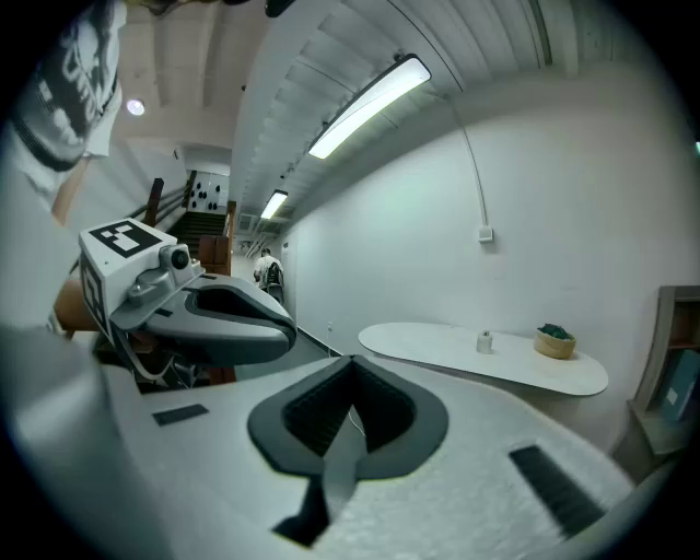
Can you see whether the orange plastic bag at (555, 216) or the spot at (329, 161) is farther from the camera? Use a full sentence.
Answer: This image doesn't seem to have an orange plastic bag in it.
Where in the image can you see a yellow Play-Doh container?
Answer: I can't answer that: there isn't a yellow Play-Doh container in the photo.
Can you tell me which is farther away, the spot at (335, 137) or the container at (482, 343)? Tell me briefly.
Answer: The spot at (335, 137), by depth.
